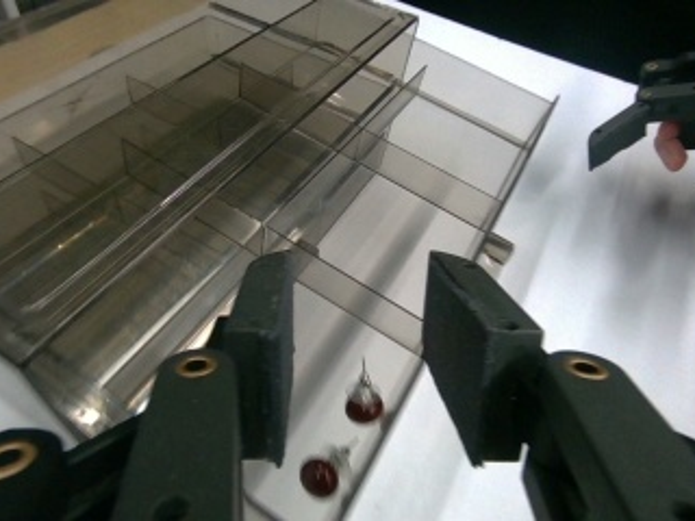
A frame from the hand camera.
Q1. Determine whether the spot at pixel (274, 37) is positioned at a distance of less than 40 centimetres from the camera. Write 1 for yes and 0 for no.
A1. 1

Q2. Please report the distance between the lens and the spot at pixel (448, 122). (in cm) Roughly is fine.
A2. I'd estimate 26 centimetres.

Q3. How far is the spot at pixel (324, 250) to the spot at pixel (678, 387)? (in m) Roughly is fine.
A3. Close to 0.20 metres.

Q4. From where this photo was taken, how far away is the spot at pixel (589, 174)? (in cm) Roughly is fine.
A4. It's roughly 36 centimetres from the lens.

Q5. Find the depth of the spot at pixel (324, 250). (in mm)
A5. About 273 millimetres from the camera.

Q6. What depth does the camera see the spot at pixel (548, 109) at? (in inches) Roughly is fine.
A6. I'd estimate 9 inches.

